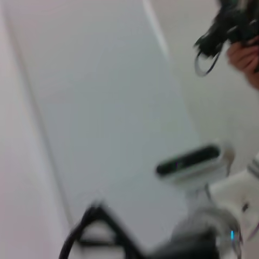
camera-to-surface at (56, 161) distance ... 88.1 cm.
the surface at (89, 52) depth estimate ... 87.1 cm.
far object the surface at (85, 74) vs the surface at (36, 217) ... The surface at (85, 74).
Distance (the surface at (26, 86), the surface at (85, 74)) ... 15.8 cm.
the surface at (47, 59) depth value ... 89.4 cm.
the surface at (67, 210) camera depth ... 86.5 cm.
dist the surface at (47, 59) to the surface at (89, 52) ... 11.7 cm.
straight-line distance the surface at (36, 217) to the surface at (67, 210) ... 14.1 cm.
